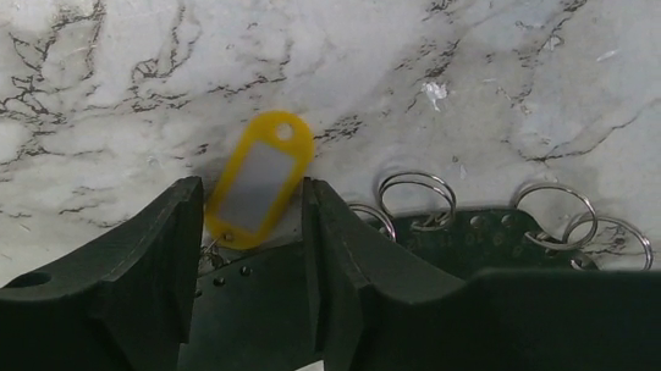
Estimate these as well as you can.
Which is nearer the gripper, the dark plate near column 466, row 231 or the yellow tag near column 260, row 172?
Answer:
The yellow tag.
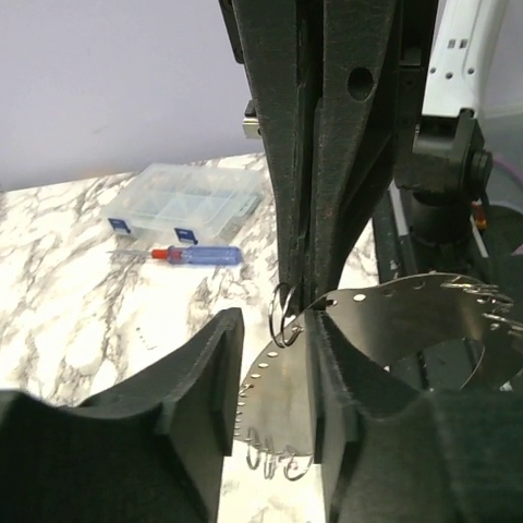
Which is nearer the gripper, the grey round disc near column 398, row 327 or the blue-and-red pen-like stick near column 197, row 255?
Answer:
The grey round disc.
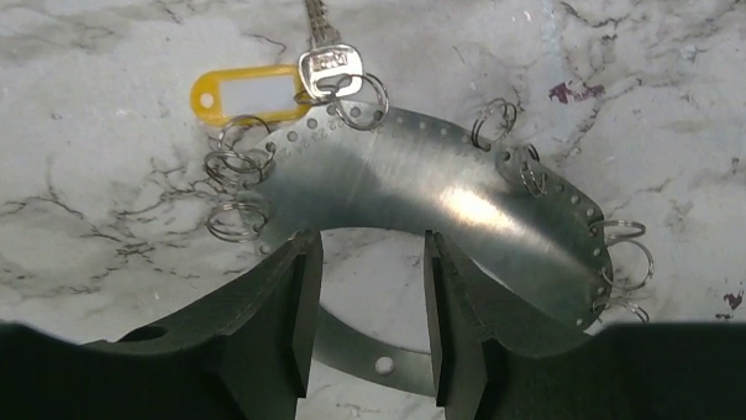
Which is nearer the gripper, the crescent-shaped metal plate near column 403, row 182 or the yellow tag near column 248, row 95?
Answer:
The crescent-shaped metal plate.
